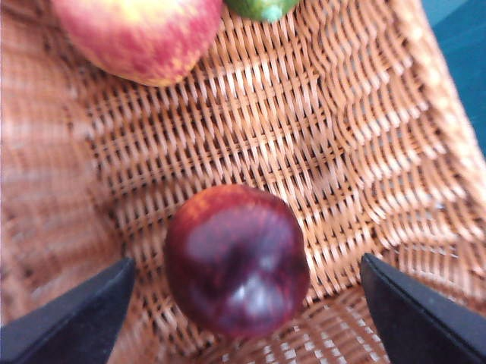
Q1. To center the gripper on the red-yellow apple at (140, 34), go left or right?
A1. left

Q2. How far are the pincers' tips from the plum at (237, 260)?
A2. 0.2 inches

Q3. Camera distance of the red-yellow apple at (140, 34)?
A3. 5.2 inches

